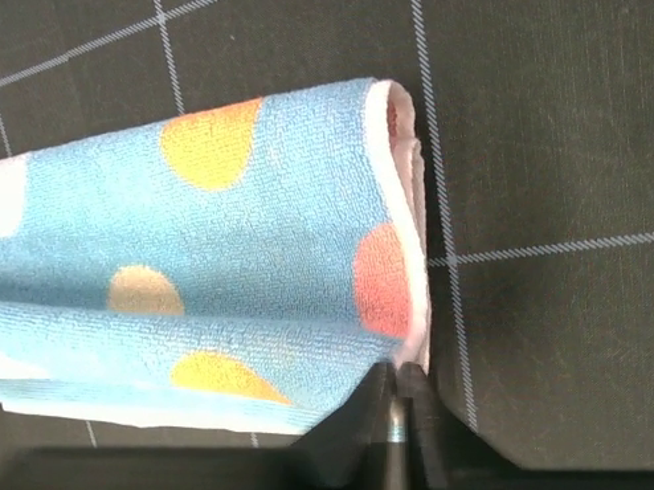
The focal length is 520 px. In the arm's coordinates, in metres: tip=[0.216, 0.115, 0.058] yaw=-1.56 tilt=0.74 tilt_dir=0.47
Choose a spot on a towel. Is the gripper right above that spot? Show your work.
Towel: at (204, 269)
Spot straight below the gripper: (445, 337)
Offset right in the picture ≈ -0.091 m
Offset up in the picture ≈ 0.022 m
Picture right, in the arm's axes = (cos(yaw), sin(yaw)) = (cos(-1.56), sin(-1.56)) = (0.011, -1.000)
Picture up, in the arm's axes = (-sin(yaw), cos(yaw)) = (1.000, 0.011)
Move = offset right * picture right + offset up * picture up = -0.091 * (0.011, -1.000) + 0.022 * (1.000, 0.011) = (0.021, 0.091) m
Target = tip + move = (0.216, 0.115) + (0.021, 0.091) = (0.237, 0.206) m
Distance to move = sqrt(0.021^2 + 0.091^2) = 0.093 m
Lined up (within 0.02 m)? 0.093 >= 0.02, so no
